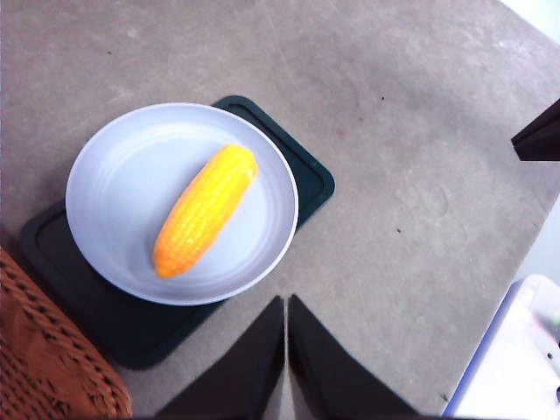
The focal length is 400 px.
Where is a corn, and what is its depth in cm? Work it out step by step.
Pixel: (205, 208)
Edge pixels: (157, 274), (247, 149)
Size in the image = √((247 - 157)² + (274 - 149)²) = 154 px
Real size ≈ 14.2 cm
Depth = focal length × real size / size in the image = 400 × 14.2 / 154 = 36.9 cm
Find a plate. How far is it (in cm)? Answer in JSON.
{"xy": [115, 175], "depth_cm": 37.0}
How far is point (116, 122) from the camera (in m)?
0.363
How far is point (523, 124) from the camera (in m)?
0.566
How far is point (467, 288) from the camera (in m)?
0.423
